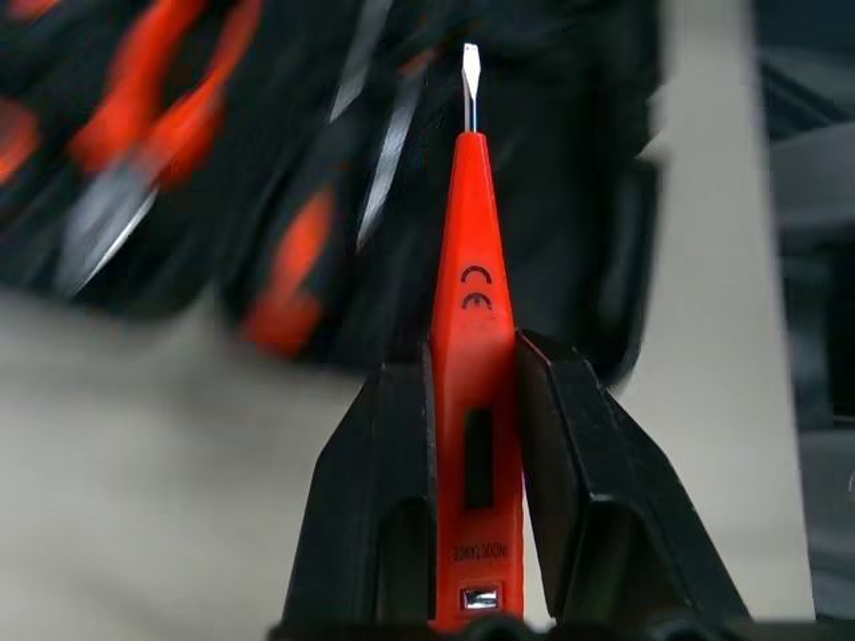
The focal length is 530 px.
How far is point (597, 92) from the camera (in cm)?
21.9
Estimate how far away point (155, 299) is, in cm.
17.5
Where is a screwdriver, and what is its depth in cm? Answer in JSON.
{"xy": [478, 464], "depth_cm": 8.8}
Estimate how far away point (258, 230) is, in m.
0.172
